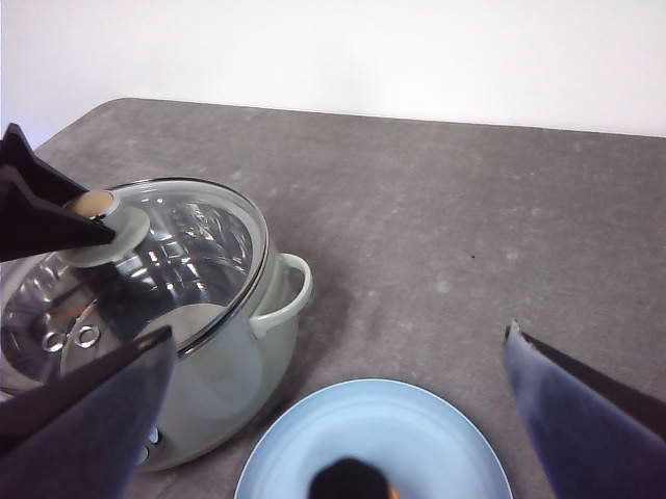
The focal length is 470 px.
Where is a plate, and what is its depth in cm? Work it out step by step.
Location: (387, 423)
Edge pixels: (261, 439), (484, 439)
Size in pixels = 484 - 261 = 223 px
Physical size ~ 17.4 cm
Depth = focal length * physical size / size in pixels = 470 * 17.4 / 223 = 36.7 cm
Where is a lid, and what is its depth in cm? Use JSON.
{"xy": [75, 304], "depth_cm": 44.3}
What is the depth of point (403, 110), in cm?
76.7
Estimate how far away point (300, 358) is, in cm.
46.0
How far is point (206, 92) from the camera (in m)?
0.89
